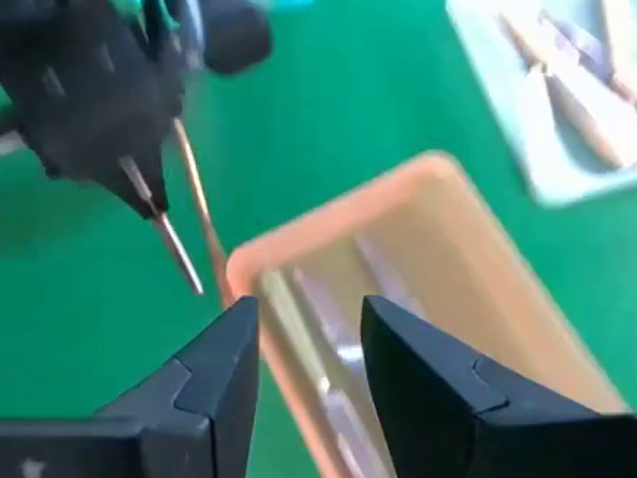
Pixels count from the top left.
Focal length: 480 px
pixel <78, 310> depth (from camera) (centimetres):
38.8
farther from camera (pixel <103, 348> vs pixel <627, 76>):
pixel <627, 76>
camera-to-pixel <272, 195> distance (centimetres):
42.2
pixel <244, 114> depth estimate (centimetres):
44.6
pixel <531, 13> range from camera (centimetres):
47.5
